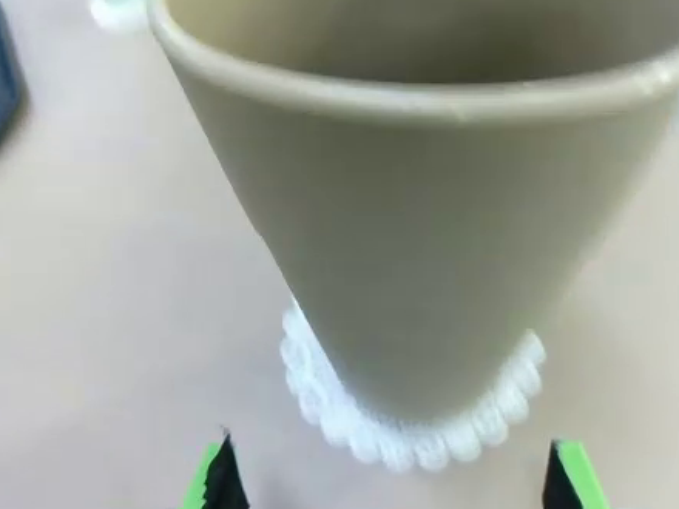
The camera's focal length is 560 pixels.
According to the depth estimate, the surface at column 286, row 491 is 17.9cm from the camera.
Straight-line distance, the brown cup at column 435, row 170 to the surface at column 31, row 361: 22.2cm.
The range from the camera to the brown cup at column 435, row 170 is 6.3cm.
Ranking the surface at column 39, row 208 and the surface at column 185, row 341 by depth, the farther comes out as the surface at column 39, row 208.
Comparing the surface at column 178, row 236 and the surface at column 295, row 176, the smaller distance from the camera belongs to the surface at column 295, row 176.
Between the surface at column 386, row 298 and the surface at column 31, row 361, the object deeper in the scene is the surface at column 31, row 361.
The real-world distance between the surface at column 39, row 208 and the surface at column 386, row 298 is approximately 24.6cm.
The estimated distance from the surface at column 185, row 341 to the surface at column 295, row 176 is 16.0cm.
